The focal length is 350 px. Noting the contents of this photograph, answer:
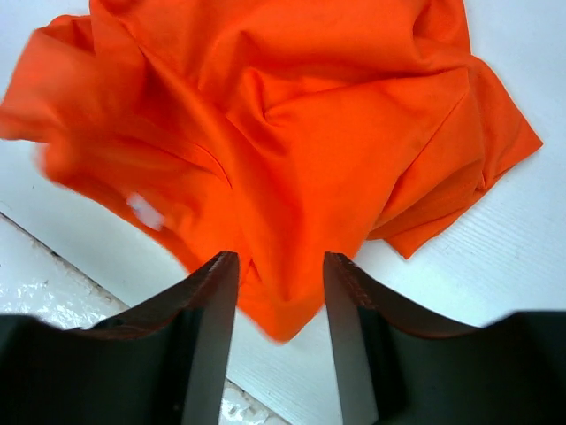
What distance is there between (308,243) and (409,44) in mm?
143

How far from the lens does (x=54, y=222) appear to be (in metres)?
0.33

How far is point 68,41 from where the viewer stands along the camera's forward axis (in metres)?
0.24

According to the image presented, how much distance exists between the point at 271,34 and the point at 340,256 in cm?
17.8

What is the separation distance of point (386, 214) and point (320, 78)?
11.2 centimetres

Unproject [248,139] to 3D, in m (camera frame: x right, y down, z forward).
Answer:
(-0.025, -0.055, 0.269)

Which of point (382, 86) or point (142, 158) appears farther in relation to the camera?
point (142, 158)

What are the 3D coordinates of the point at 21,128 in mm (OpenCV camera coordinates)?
(-166, -53, 221)

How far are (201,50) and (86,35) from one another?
8.3cm

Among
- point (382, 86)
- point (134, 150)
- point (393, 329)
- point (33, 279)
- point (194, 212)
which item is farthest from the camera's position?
point (33, 279)

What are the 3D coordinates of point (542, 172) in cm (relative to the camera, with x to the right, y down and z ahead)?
(19.2, -2.8, 25.2)

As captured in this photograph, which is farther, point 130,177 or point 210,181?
point 210,181

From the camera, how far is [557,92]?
24.5 centimetres

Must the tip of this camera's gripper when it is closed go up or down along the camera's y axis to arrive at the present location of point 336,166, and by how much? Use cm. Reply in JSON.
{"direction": "up", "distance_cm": 5.1}

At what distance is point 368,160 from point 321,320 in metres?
0.14

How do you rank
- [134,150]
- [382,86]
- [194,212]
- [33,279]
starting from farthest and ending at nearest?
[33,279], [194,212], [134,150], [382,86]

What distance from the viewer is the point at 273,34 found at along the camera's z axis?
239 millimetres

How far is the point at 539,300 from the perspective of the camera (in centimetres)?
26.0

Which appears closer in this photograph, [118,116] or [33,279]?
[118,116]

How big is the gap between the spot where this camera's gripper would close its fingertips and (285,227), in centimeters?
9.9

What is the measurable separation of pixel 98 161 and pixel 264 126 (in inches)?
4.74

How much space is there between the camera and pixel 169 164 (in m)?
0.27

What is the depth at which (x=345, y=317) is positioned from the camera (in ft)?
0.34

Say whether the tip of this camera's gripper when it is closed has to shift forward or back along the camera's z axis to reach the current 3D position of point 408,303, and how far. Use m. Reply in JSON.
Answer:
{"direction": "back", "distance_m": 0.062}

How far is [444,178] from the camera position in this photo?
8.45 inches

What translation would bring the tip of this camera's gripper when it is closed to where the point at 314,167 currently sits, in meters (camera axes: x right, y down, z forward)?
(0.024, -0.052, 0.100)

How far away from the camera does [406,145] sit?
0.21 meters
